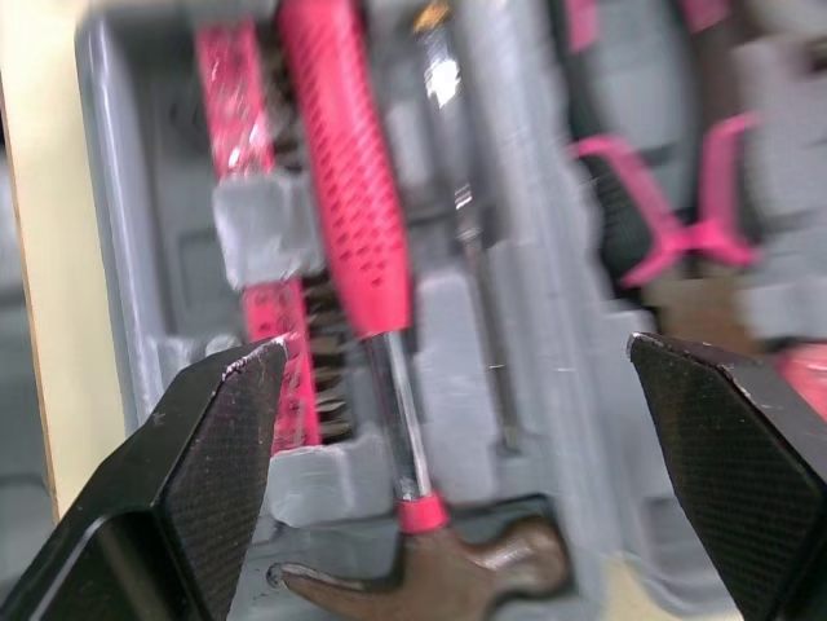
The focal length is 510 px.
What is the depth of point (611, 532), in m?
0.136
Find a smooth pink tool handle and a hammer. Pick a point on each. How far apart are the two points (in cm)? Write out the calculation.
Smooth pink tool handle: pixel (323, 39), depth ≈ 14.6 cm
Hammer: pixel (455, 581), depth ≈ 13.6 cm
Gap in the image plane ≈ 15.6 cm
Depth gap = 14.6 - 13.6 = 1.0 cm
Straight-line distance = √(gap in the image plane² + depth gap²) = √(15.6² + 1.0²) = 15.6 cm
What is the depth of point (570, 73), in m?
0.152
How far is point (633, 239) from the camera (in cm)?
14.3
